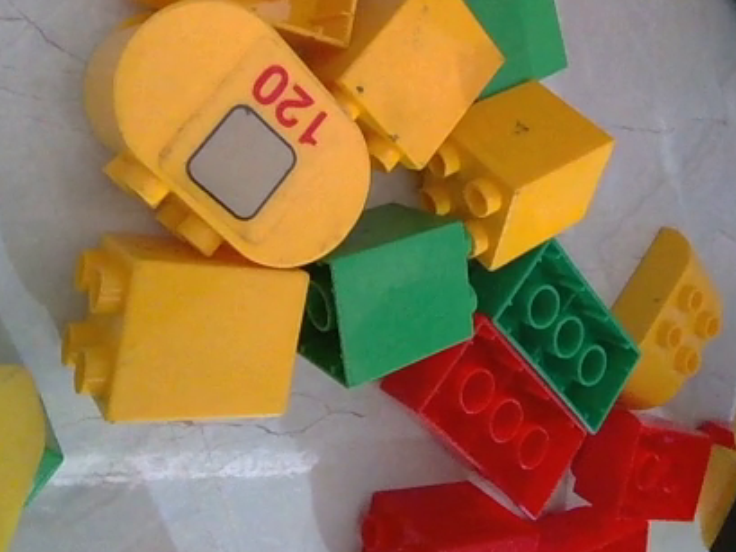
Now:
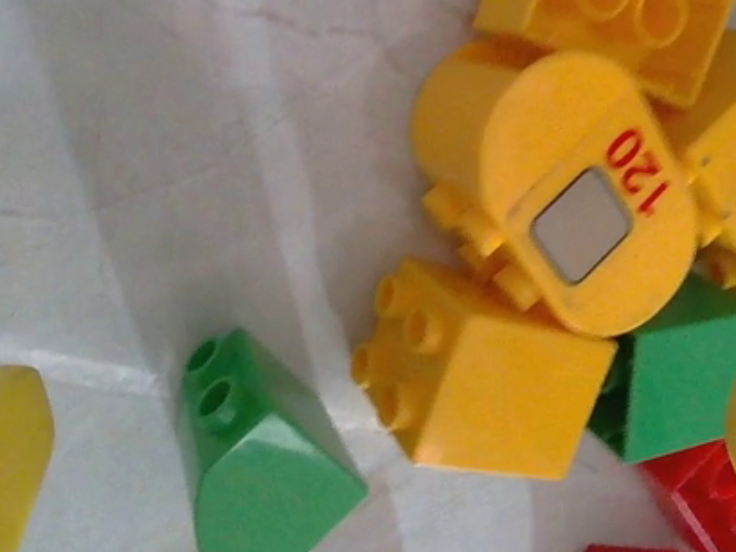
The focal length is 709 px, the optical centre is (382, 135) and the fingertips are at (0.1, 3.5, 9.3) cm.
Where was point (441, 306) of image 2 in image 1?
[119, 263]
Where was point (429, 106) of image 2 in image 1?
[90, 79]
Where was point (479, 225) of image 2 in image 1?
[137, 175]
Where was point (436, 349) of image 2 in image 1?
[116, 305]
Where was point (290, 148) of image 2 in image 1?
out of view
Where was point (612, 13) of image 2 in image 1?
out of view
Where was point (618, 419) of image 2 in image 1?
[337, 349]
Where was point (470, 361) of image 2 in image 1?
[150, 308]
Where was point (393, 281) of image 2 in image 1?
[84, 254]
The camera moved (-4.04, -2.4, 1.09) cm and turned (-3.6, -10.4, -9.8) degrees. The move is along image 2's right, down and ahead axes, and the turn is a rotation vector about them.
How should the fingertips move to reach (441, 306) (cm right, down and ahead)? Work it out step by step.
Match in image 1: (119, 263)
Lens distortion: small
Without the rotation = (119, 263) rotated by (3.6, 10.4, 9.8) degrees = (246, 179)
Parallax in x = 246 - 441 = -195 px
Pixels from centre = 246 - 382 = -136 px
Depth = (focal length * move right - pixels from centre * move ahead) / parallax = (709 * (-4.04) - (-136) * 1.09) / (-195) = (-2864.36 - (-148.24)) / (-195) = -2716.12 / (-195) = 13.9 cm
Right of the camera = (x - centre x) * depth / focal length = (441 - 382) * 13.9 / 709 = 1.2 cm
Down from the camera = (y - centre y) * depth / focal length = (306 - 135) * 13.9 / 709 = 3.4 cm
From the fingertips = (right, down, depth) - fingertips = (1.2, 3.4, 13.9) - (0.1, 3.5, 9.3) = (1.1, -0.1, 4.6) cm
Between the fingers? no
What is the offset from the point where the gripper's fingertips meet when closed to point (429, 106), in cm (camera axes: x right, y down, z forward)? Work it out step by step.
Match in image 1: (90, 79)
Lens distortion: small
Without the rotation = (90, 79) rotated by (3.6, 10.4, 9.8) degrees = (246, 2)
Parallax in x = 246 - 429 = -183 px
Pixels from centre = 246 - 382 = -136 px
Depth = (focal length * move right - pixels from centre * move ahead) / parallax = (709 * (-4.04) - (-136) * 1.09) / (-183) = (-2864.36 - (-148.24)) / (-183) = -2716.12 / (-183) = 14.8 cm
Right of the camera = (x - centre x) * depth / focal length = (429 - 382) * 14.8 / 709 = 1.0 cm
Down from the camera = (y - centre y) * depth / focal length = (106 - 135) * 14.8 / 709 = -0.6 cm
From the fingertips = (right, down, depth) - fingertips = (1.0, -0.6, 14.8) - (0.1, 3.5, 9.3) = (0.9, -4.1, 5.5) cm
Between the fingers? no
